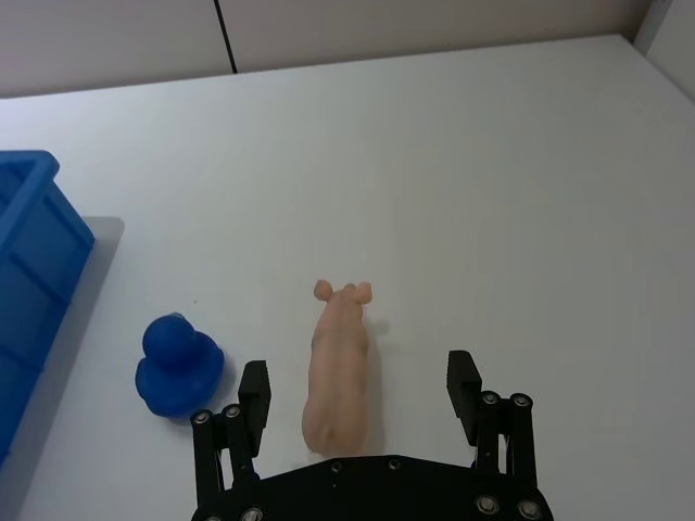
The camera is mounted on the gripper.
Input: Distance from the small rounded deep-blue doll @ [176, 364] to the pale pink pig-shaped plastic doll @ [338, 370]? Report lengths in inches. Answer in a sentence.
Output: A string stretched from the pale pink pig-shaped plastic doll @ [338, 370] to the small rounded deep-blue doll @ [176, 364] would measure 3.4 in.
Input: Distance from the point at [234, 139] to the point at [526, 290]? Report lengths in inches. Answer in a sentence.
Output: A string stretched from the point at [526, 290] to the point at [234, 139] would measure 11.0 in.
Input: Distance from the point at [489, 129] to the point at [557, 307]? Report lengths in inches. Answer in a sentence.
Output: A string stretched from the point at [557, 307] to the point at [489, 129] would measure 7.3 in.
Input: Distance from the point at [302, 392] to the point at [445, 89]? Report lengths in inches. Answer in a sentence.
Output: A string stretched from the point at [445, 89] to the point at [302, 392] would measure 12.9 in.
